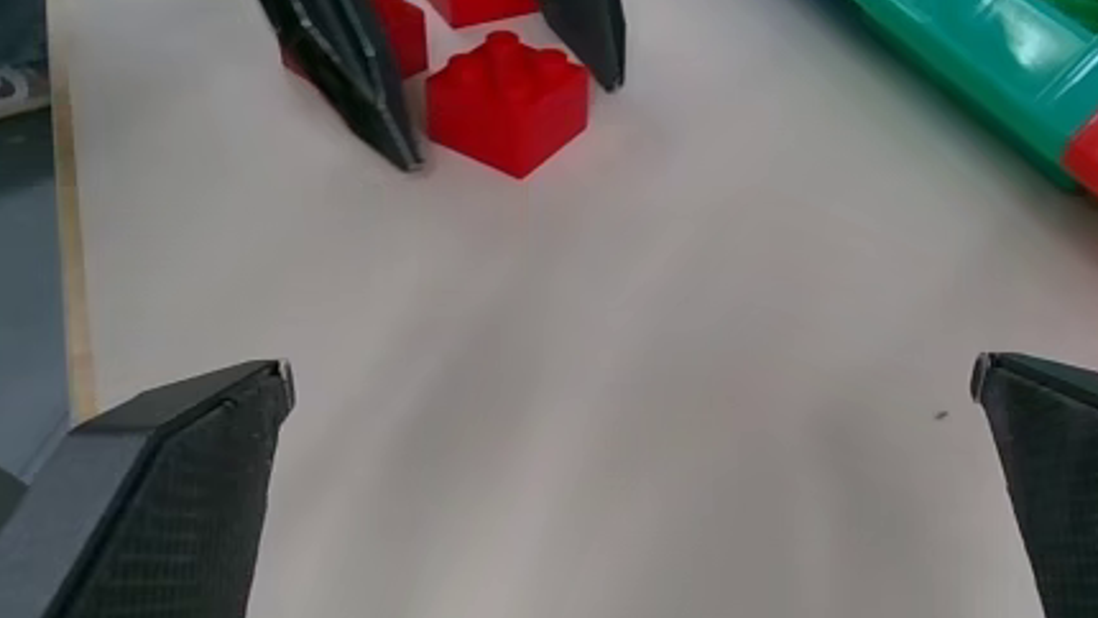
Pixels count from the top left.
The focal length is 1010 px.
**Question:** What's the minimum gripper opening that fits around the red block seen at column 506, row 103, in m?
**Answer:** 0.040m

